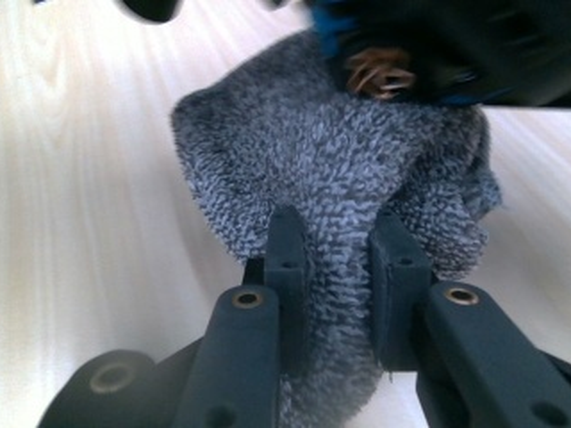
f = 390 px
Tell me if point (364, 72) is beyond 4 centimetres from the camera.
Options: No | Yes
Yes
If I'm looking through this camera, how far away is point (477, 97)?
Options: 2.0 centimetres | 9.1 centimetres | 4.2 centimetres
9.1 centimetres
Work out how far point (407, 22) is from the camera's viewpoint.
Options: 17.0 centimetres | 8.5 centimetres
8.5 centimetres
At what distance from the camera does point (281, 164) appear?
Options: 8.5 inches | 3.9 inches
3.9 inches
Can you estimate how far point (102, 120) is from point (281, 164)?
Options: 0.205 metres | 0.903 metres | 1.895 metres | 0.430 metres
0.205 metres
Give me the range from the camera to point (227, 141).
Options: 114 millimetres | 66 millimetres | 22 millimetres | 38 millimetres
114 millimetres
